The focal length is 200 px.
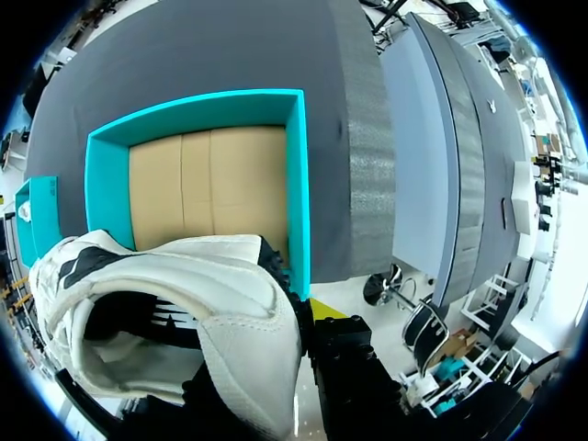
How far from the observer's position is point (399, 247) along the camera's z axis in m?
0.806

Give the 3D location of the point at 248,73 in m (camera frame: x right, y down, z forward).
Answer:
(-0.093, -0.323, 0.311)

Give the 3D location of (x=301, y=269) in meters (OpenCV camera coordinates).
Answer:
(0.013, 0.063, 0.269)

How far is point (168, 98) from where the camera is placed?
11.52 inches

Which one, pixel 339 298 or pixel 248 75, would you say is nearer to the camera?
pixel 248 75

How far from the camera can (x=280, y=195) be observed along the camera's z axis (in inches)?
14.36

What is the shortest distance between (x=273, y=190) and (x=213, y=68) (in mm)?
317

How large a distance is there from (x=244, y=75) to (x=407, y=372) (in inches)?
132.06

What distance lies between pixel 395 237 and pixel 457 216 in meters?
0.374

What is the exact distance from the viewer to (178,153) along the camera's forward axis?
0.319m

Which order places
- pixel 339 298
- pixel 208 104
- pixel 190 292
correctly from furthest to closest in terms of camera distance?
pixel 339 298, pixel 208 104, pixel 190 292

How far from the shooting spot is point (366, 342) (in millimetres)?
71

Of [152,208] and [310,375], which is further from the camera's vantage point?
[310,375]

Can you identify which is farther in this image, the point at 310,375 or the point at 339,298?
the point at 310,375

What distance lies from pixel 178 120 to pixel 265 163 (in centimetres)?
18.2

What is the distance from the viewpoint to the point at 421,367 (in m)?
0.583

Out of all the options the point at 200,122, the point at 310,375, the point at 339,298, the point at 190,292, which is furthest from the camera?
the point at 310,375

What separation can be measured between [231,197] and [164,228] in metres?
0.160

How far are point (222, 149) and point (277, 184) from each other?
12.8cm

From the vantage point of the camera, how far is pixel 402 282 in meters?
1.353

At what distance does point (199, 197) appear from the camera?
1.124 ft

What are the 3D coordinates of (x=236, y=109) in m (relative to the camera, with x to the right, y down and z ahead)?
(-0.085, -0.175, 0.249)

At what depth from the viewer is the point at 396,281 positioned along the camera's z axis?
4.358 feet
